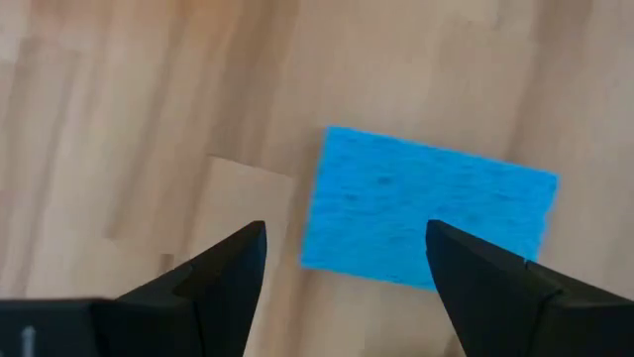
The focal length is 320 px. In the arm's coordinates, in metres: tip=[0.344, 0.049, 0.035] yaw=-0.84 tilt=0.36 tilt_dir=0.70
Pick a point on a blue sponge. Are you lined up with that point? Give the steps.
Blue sponge: pixel (394, 182)
Going straight down, the gripper lands at: (342, 225)
Offset right in the image: about 0.022 m
Offset up in the image: about 0.019 m
Image right, in the arm's axes = (cos(yaw), sin(yaw)) = (cos(-0.84), sin(-0.84)) = (0.667, -0.745)
Image up, in the arm's axes = (-sin(yaw), cos(yaw)) = (0.745, 0.667)
Move = offset right * image right + offset up * image up = 0.022 * (0.667, -0.745) + 0.019 * (0.745, 0.667) = (0.029, -0.004) m
Target = tip + move = (0.344, 0.049) + (0.029, -0.004) = (0.373, 0.045) m
Distance to move = sqrt(0.029^2 + (-0.004)^2) = 0.029 m
Lined up (within 0.02 m)? 0.029 >= 0.02, so no
